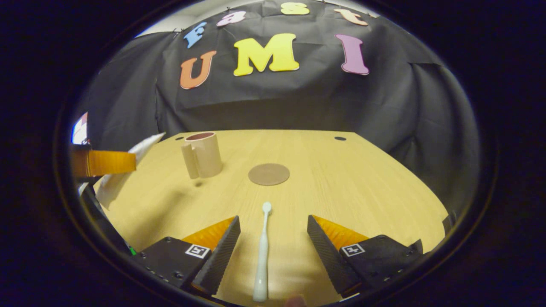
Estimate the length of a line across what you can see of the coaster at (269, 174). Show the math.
True span ≈ 8.9 cm
Edge pixels: (248, 174), (289, 174)
Apparent span = 289 - 248 = 41 px
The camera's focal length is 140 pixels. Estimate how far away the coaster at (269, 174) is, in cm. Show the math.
Distance = focal length · true span / apparent span = 140 · 8.9 / 41 = 30.4 cm
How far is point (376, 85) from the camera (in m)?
0.451
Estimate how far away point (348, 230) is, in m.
0.097
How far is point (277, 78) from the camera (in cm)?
56.9
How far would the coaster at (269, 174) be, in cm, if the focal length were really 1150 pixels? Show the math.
Distance = focal length · true span / apparent span = 1150 · 8.9 / 41 = 249.6 cm
